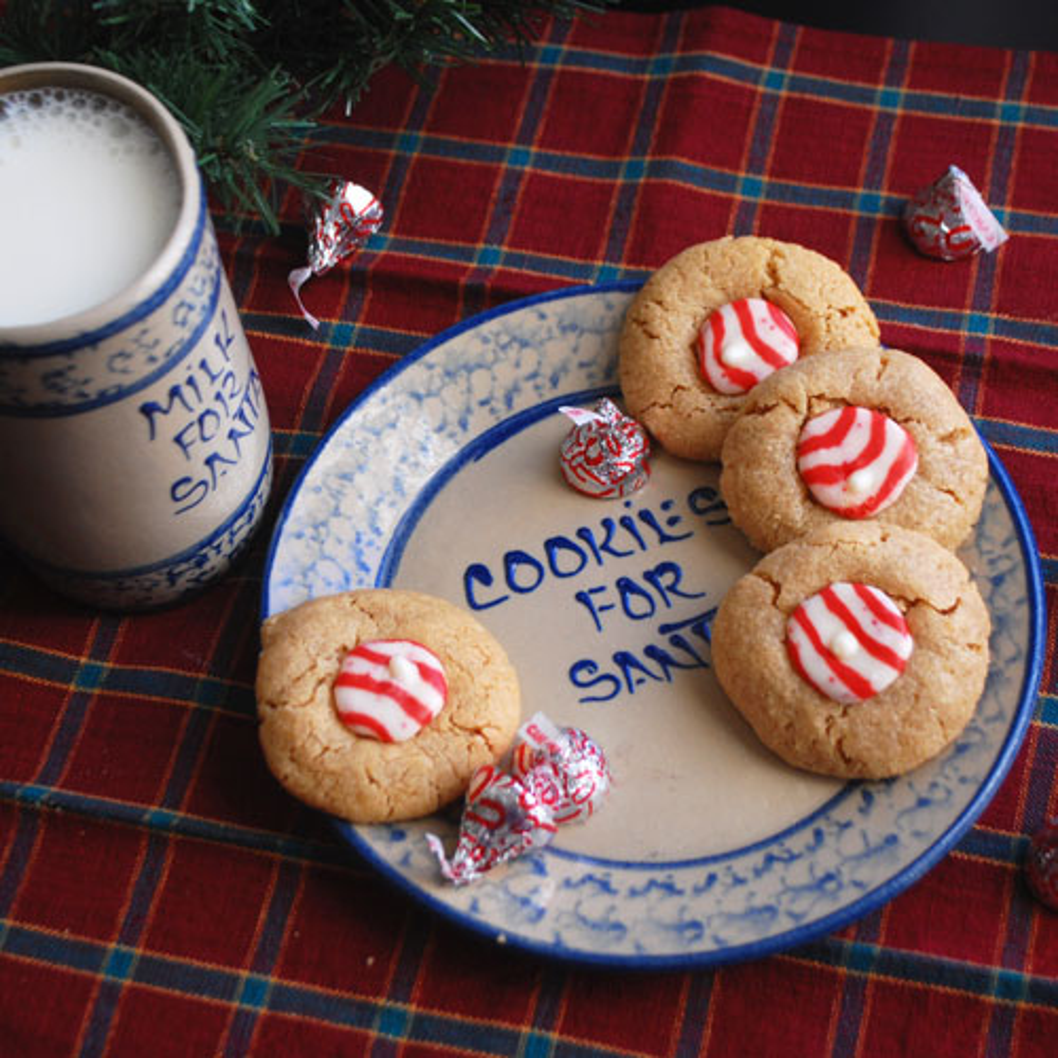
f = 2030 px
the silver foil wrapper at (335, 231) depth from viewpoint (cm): 56.8
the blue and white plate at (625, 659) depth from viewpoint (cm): 49.7
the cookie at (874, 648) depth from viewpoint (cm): 46.2
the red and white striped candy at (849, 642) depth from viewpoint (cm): 46.2
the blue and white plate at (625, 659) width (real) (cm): 17.9
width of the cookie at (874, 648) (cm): 6.3
